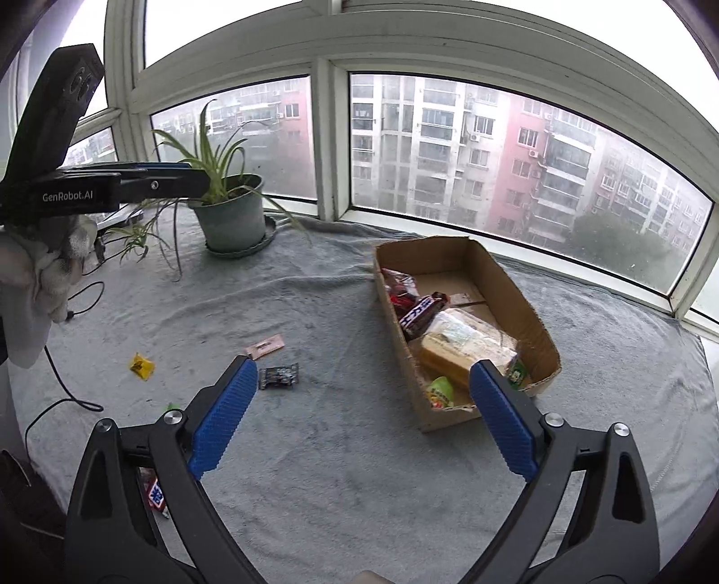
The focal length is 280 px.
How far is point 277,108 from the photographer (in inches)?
18.24

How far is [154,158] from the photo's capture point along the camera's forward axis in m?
0.645

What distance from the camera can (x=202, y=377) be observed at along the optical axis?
0.286 meters

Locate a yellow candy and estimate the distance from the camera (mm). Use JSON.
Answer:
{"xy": [142, 366], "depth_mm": 276}

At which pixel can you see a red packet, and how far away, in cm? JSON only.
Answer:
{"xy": [398, 288], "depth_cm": 35.3}

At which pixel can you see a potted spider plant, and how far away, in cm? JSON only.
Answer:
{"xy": [229, 211], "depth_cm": 40.7}

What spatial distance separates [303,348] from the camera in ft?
1.071

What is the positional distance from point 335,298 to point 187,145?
64.8 centimetres

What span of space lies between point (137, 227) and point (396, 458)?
23.59 inches

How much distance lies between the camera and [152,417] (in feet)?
0.763

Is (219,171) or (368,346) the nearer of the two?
(368,346)

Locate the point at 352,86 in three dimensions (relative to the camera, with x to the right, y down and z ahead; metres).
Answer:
(-0.014, -0.345, 0.395)

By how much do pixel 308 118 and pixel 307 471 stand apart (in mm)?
558

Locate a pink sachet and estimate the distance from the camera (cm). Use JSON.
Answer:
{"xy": [265, 346], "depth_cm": 32.2}

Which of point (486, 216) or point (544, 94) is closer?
point (544, 94)

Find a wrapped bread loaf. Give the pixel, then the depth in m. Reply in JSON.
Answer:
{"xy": [468, 342], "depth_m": 0.279}

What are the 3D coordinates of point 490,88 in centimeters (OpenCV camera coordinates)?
(20.3, -30.7, 32.1)

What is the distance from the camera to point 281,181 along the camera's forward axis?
1.893ft

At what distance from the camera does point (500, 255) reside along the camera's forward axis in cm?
46.1

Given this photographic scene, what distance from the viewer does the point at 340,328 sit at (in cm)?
35.1

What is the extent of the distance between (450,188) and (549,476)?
0.488m

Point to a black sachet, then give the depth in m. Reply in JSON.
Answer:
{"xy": [280, 376], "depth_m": 0.286}

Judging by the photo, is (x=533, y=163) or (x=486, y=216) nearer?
(x=533, y=163)
